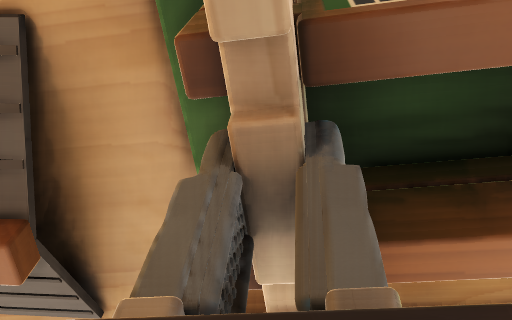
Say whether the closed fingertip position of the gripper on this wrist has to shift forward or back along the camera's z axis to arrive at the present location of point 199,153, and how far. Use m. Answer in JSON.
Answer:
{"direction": "forward", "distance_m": 0.056}

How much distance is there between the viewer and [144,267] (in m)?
0.094

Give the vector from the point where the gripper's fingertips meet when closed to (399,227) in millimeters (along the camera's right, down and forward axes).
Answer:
(45, 24, 13)

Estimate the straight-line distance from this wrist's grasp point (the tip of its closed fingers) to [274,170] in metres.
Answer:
0.027

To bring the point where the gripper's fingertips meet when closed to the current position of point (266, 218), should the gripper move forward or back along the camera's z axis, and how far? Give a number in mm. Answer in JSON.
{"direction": "back", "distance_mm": 19}

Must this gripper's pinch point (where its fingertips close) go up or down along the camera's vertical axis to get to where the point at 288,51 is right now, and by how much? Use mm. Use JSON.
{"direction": "up", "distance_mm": 29}

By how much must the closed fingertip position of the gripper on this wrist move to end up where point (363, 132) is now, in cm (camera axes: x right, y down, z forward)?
(3.9, -1.3, 4.4)

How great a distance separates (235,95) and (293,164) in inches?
0.98

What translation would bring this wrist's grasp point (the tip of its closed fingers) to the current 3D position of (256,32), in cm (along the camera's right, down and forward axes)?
(-0.7, -3.1, -4.5)

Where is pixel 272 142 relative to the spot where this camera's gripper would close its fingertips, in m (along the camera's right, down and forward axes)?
(-0.003, -0.005, -0.031)

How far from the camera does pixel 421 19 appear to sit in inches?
4.77

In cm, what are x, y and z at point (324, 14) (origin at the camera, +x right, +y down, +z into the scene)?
(1.9, -4.0, 12.6)

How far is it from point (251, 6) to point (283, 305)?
10.6 cm

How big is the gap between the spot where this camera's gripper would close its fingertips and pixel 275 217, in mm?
25

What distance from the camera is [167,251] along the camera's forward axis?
0.097 meters

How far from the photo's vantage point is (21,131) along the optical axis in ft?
0.663

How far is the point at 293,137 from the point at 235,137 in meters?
0.016

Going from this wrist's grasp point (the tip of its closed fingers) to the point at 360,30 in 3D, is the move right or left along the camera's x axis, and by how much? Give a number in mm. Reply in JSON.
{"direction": "right", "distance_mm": 21}

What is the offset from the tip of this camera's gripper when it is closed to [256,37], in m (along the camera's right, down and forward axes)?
(-0.007, -0.030, -0.043)

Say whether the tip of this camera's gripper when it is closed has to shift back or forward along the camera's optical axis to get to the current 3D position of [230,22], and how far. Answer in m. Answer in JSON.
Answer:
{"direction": "back", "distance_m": 0.046}
